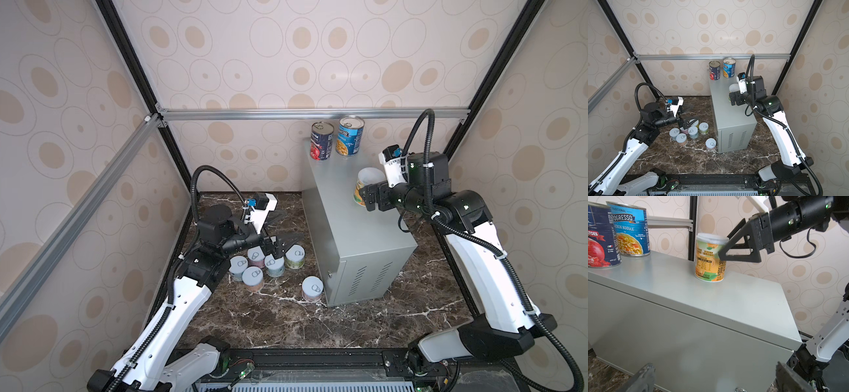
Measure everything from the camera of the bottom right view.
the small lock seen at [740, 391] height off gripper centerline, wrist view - 0.202 m down
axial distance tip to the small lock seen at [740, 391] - 0.094 m
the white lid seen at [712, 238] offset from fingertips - 0.003 m to the left, 0.079 m up, 0.202 m forward
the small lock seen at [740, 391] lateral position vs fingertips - 0.057 m to the right
